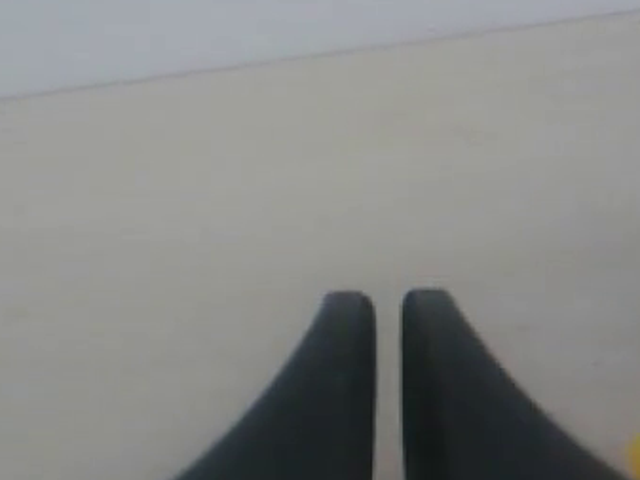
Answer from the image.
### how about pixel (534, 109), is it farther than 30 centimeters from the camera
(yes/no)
yes

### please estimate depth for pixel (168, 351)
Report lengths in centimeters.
43.5 centimeters

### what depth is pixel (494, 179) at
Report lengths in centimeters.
45.8 centimeters

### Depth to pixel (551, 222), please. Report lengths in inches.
16.7 inches

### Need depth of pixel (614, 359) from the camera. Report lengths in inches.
14.3 inches

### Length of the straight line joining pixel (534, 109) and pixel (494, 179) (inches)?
2.3 inches

